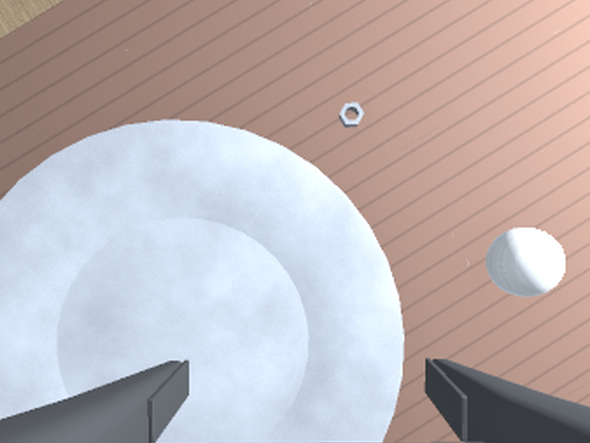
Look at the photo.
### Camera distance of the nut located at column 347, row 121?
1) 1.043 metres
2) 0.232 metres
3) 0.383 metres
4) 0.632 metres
2

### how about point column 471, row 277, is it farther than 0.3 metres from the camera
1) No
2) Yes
1

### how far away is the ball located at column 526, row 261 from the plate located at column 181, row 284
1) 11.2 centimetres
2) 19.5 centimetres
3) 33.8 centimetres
2

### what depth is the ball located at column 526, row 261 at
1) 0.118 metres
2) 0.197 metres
2

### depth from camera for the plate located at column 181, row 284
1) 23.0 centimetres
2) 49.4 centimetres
1

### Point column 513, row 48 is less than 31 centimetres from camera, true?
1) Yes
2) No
1

